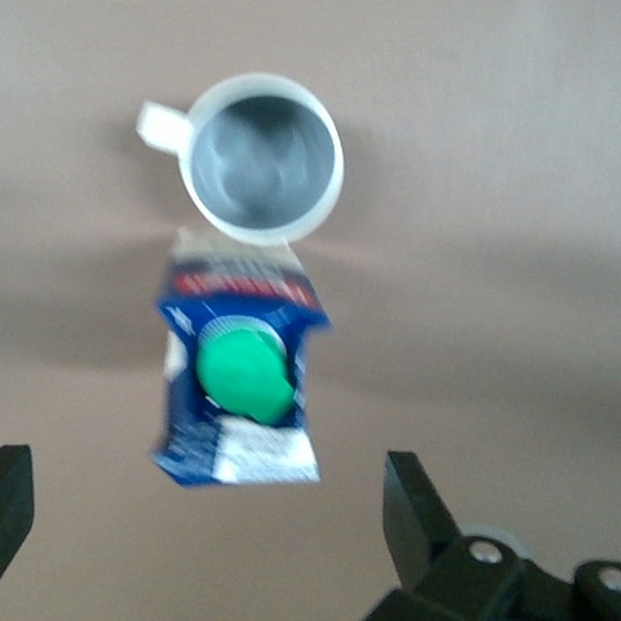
Advance the TCP 2 in along its approach direction: would it remain short of the green cap? Return a boolean. True
Which way in the onboard image, up or down, gets the tool pointing at the green cap? Up
The cup — depth in inches? Around 15.4 in
How do I reposition the tool tip sideways and up or down so it's aimed at the cup in inches? Right by 0.7 in, up by 4.5 in
how much do we shift the wrist sideways to center the fingers on the green cap
Measure in inches. Right by 0.3 in
